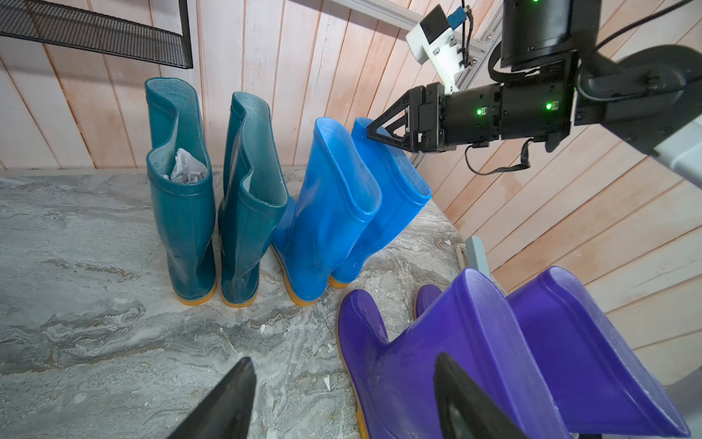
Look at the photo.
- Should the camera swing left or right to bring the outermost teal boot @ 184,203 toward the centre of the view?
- Left
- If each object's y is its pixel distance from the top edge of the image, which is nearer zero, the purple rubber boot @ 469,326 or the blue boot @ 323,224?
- The blue boot
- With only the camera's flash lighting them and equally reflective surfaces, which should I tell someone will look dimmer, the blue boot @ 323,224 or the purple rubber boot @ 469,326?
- The blue boot
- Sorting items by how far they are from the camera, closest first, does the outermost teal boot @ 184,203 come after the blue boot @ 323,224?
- No
